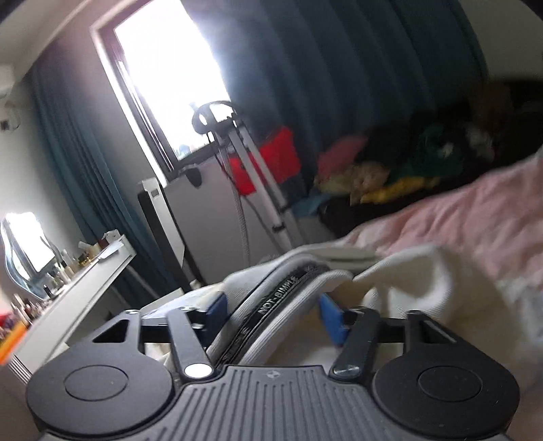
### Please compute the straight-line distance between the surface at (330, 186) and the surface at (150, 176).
48.0 in

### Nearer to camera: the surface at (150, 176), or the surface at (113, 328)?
the surface at (113, 328)

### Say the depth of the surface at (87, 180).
57.8 in

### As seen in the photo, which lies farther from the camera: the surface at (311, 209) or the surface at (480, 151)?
the surface at (311, 209)

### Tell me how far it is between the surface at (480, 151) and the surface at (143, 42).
82.3 in

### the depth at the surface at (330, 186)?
45.0 in

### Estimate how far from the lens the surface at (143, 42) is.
47.7 in

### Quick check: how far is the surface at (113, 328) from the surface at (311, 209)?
44.2 in

